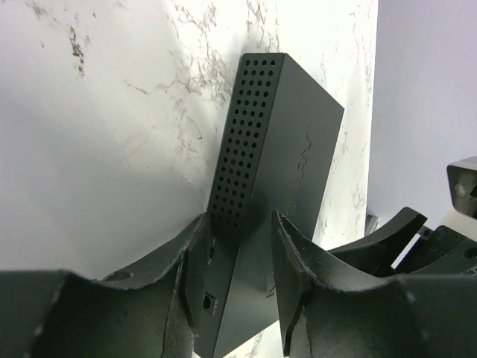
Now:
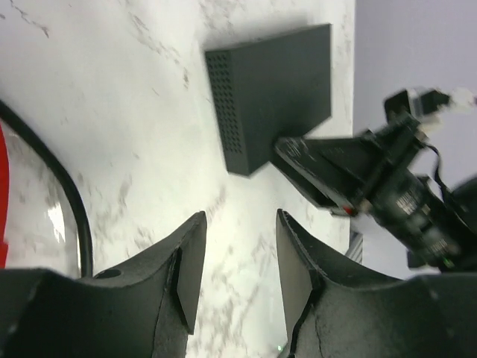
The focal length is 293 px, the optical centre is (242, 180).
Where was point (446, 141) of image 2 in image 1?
out of view
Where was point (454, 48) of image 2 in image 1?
out of view
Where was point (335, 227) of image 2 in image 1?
[351, 222]
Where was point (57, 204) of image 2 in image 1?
out of view
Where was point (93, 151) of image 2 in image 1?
out of view
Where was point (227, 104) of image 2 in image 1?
moved
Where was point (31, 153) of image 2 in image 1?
out of view
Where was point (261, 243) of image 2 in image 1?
hidden
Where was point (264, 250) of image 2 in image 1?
hidden
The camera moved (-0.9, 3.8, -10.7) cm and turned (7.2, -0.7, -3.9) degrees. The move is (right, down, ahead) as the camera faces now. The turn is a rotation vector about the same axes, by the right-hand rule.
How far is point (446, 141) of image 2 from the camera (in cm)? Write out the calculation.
Match in image 1: out of view, so can't triangulate
Depth ≈ 46.0 cm
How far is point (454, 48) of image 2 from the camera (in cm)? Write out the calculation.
Match in image 1: out of view, so can't triangulate
Depth ≈ 39.9 cm
